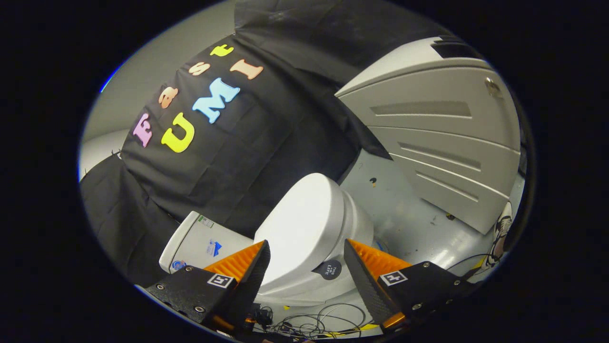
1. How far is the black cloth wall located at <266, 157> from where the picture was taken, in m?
1.125
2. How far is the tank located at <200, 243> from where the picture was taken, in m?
0.394
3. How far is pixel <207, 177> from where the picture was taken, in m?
1.031
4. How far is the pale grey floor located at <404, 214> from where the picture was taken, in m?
0.612
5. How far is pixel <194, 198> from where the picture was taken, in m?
1.005
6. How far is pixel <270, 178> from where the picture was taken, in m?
1.161
